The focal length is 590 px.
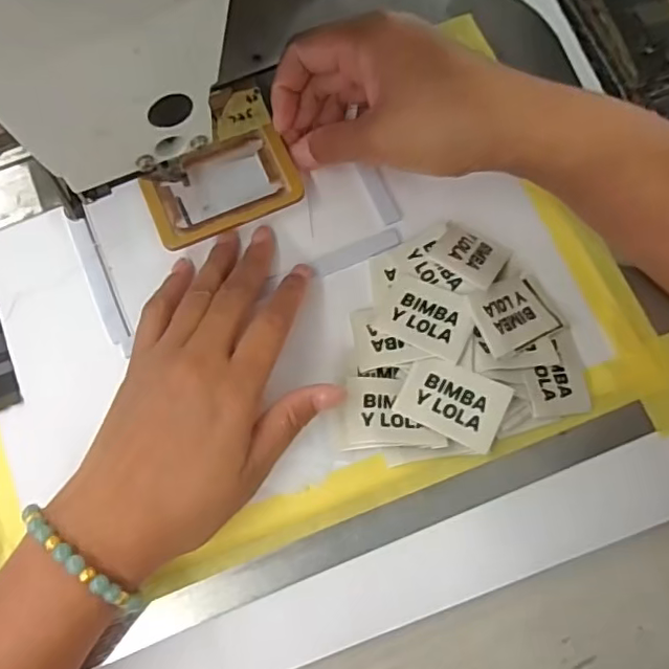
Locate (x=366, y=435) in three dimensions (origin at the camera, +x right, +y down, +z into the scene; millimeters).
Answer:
(15, 51, 292)

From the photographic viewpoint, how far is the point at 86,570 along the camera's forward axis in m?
0.225

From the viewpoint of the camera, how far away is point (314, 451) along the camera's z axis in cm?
29.8

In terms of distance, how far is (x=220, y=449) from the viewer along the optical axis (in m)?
0.252

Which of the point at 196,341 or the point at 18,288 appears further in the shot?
the point at 18,288

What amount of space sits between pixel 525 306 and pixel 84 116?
0.224 metres

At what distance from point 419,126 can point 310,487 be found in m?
0.177

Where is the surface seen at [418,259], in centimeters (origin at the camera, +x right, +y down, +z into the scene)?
(4.3, -3.9, 32.2)

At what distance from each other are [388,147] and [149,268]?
14.5 centimetres

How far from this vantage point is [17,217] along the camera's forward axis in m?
0.325

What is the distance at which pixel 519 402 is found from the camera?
0.297 m

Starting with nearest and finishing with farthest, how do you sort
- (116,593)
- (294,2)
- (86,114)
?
1. (86,114)
2. (116,593)
3. (294,2)

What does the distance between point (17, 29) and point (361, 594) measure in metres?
0.270

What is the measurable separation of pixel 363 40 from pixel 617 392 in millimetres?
212

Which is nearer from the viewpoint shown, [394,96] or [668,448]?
[394,96]

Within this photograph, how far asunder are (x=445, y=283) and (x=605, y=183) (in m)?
0.083

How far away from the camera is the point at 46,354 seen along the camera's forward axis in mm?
303

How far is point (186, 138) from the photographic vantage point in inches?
9.63

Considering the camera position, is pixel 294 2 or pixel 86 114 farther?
pixel 294 2

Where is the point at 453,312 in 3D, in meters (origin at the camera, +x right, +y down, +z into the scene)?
(0.058, -0.010, 0.304)

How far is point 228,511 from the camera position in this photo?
257 millimetres

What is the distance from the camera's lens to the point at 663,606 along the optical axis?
302mm

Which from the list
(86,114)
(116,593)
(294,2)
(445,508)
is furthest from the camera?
(294,2)
